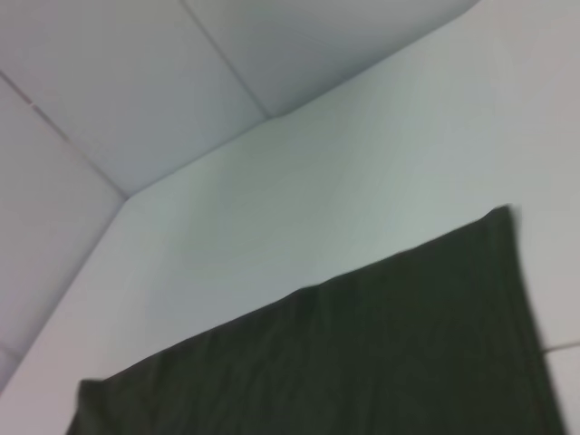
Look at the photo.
Checking pixel x=223, y=332 against the shirt @ x=362, y=362, the farther from the camera turns out to be pixel x=223, y=332.
Between pixel x=482, y=35 and pixel x=50, y=187, the one closer to the camera is pixel x=482, y=35.
Behind pixel x=146, y=280, at a greater camera distance, sits pixel x=102, y=82, by 168mm.
